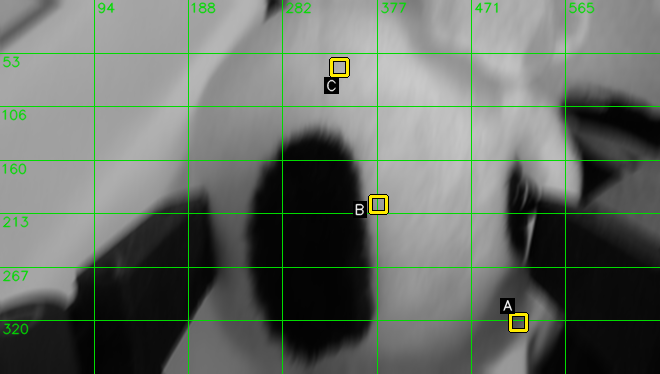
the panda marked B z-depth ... 8.1 cm
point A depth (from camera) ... 10.1 cm
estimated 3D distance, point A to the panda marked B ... 5.5 cm
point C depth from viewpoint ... 10.0 cm
